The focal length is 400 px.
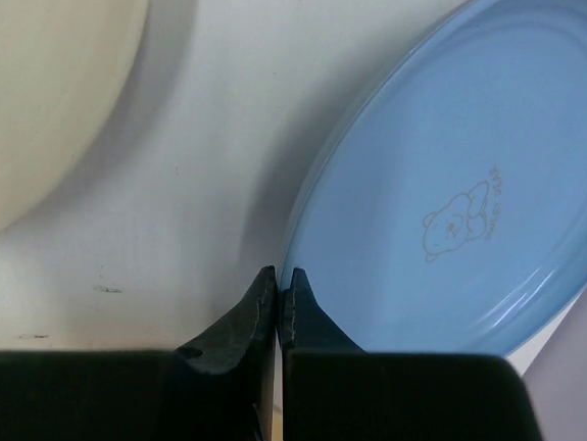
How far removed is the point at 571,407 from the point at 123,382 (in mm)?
351

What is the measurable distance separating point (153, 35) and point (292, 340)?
0.301 ft

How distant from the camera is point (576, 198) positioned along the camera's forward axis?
0.658 ft

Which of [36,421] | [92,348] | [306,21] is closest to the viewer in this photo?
[36,421]

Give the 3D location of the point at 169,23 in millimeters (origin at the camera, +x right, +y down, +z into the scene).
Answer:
(-35, -55, 113)

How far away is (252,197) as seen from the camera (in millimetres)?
152

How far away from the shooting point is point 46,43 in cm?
9.9

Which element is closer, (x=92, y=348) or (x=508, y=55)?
(x=508, y=55)

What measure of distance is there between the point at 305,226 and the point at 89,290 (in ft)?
0.30

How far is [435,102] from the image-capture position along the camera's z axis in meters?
0.14

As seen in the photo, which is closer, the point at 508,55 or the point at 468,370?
the point at 468,370

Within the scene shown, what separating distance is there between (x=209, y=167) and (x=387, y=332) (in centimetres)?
11.9

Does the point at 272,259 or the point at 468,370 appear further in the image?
the point at 272,259

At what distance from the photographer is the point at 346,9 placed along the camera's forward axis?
4.90 inches

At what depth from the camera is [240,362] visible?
0.208 ft

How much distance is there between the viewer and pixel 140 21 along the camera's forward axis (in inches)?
3.68

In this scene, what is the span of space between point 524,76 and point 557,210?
0.09 m

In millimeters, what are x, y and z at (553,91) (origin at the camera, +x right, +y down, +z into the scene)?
(104, -52, 159)

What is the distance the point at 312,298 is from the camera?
109mm

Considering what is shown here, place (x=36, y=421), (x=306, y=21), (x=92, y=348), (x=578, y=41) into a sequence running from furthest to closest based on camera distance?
(x=92, y=348)
(x=578, y=41)
(x=306, y=21)
(x=36, y=421)

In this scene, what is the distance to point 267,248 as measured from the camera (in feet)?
0.55

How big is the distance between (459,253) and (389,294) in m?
0.04

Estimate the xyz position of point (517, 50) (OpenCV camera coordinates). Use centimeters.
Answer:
(7.9, -6.0, 14.0)
